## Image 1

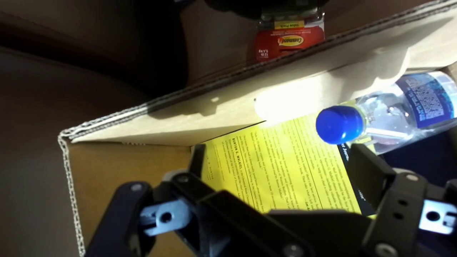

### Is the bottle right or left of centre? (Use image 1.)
right

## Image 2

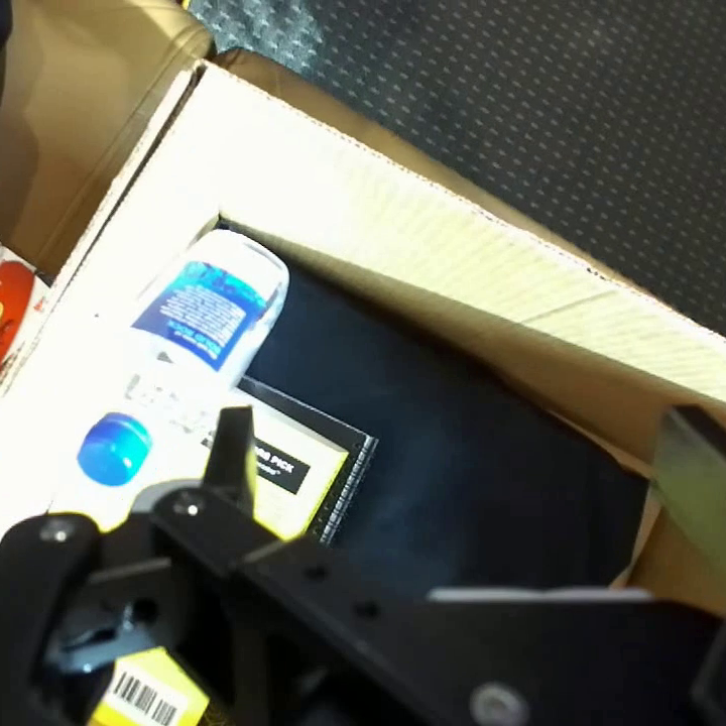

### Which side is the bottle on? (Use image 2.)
left

